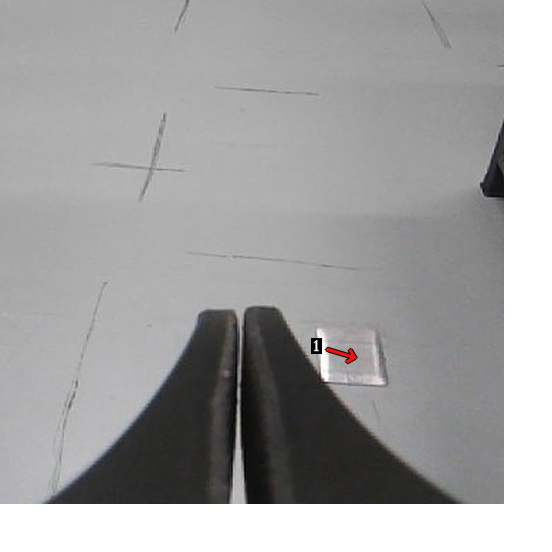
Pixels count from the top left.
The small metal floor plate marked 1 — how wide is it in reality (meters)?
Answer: That'd be about 0.1 m.
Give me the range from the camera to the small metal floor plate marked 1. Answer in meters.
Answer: Estimated at 1.2 m.
